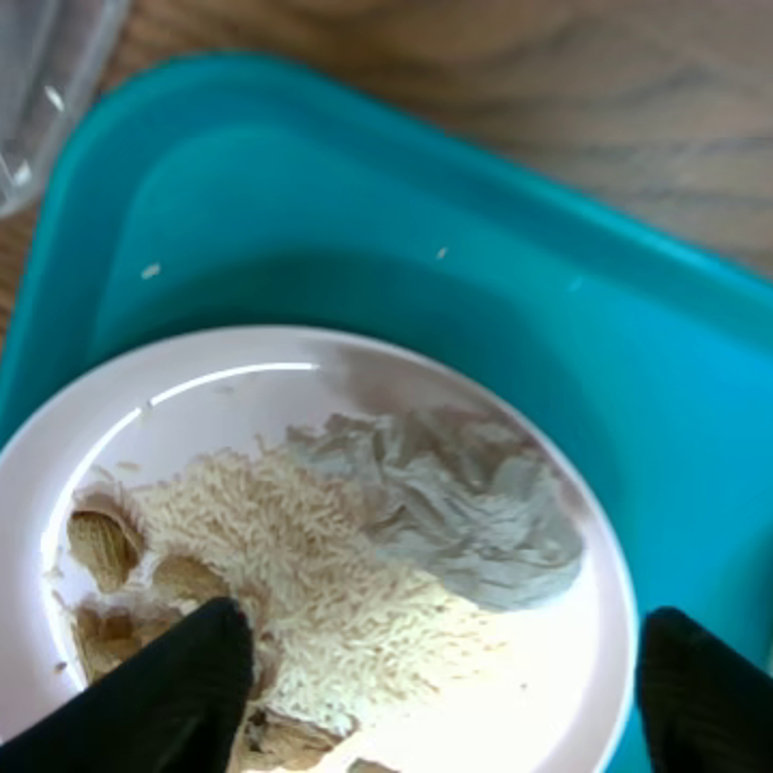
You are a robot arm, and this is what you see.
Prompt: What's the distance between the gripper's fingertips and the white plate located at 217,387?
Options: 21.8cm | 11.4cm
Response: 11.4cm

